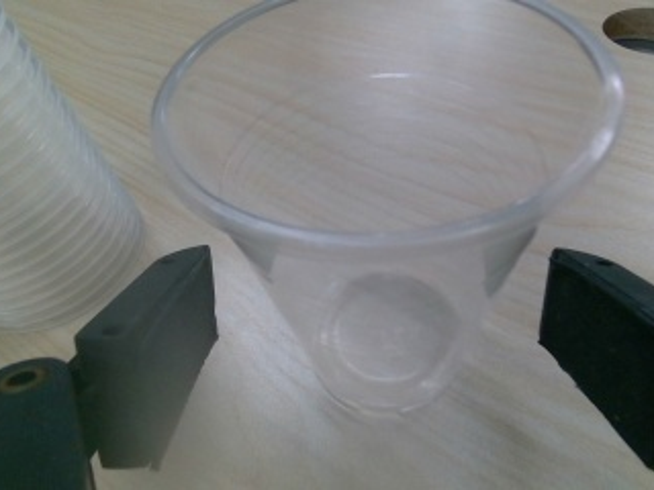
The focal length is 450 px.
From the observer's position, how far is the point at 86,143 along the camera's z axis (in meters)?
0.151

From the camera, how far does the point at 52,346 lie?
155 mm

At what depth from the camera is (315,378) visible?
136mm

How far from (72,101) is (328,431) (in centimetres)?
23.7

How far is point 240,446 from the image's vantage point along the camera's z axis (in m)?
0.127

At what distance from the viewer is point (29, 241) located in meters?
0.136

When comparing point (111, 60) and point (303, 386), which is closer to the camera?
point (303, 386)

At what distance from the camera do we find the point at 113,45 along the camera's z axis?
11.44 inches

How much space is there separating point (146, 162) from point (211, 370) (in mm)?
116

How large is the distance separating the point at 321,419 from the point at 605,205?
128 mm

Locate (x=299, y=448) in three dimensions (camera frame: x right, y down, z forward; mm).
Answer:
(-8, 57, 124)

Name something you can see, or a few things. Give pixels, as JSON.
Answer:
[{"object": "single clear cup", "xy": [387, 233]}]

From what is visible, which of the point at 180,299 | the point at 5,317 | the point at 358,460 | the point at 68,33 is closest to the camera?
the point at 180,299

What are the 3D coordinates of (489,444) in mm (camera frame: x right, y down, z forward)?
(44, 54, 118)

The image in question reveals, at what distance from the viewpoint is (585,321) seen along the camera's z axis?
82mm

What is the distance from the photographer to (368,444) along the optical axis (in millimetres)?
123

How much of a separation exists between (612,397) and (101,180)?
15.8 cm
